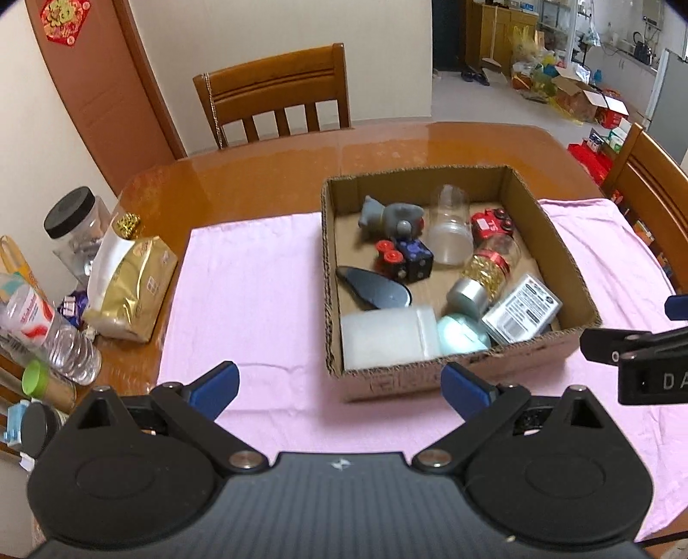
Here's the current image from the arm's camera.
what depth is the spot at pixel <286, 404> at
~0.29 meters
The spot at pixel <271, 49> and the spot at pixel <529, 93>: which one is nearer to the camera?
the spot at pixel <271, 49>
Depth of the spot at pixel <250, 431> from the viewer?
~0.28 meters
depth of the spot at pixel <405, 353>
~0.25 meters
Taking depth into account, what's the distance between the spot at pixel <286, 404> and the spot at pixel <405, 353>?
~0.13 meters
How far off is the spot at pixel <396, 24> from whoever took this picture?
~1.39 meters
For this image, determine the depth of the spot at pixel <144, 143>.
~1.54 meters
